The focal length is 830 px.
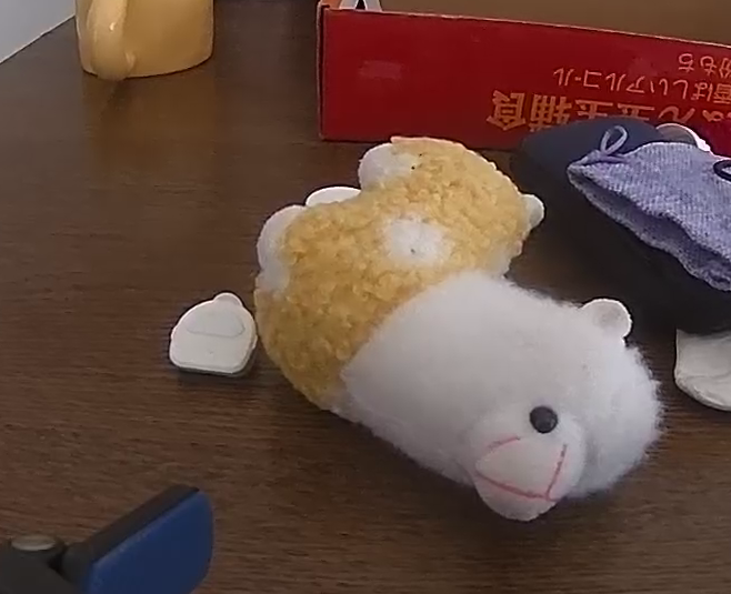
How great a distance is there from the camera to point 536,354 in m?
0.203

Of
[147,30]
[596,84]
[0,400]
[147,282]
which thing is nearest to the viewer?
[0,400]

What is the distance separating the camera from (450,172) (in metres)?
0.252

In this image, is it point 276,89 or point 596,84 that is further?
point 276,89

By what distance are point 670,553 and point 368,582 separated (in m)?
0.080

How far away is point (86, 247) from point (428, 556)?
20.5cm

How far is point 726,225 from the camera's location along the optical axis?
0.264 metres

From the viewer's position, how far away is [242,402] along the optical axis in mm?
254

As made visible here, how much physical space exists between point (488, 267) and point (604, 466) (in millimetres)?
69

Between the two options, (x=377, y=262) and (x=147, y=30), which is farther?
(x=147, y=30)

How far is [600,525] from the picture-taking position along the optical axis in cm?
21.1

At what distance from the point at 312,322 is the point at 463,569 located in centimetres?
7.4

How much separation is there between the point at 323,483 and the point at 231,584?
1.65 inches

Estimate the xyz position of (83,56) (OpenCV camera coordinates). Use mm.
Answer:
(-184, -152, 499)

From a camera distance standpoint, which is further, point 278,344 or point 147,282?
point 147,282

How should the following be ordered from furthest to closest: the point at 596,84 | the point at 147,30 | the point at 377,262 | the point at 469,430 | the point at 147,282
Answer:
the point at 147,30 → the point at 596,84 → the point at 147,282 → the point at 377,262 → the point at 469,430

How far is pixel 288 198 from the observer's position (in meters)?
0.373

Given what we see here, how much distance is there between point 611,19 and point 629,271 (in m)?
0.379

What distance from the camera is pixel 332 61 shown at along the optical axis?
0.402 metres

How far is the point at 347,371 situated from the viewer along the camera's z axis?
21.5cm

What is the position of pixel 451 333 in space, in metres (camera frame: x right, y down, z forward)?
(0.022, 0.009, 0.208)

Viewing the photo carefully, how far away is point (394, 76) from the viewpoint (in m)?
0.404

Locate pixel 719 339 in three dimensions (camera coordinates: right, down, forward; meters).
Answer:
(0.121, 0.015, 0.267)
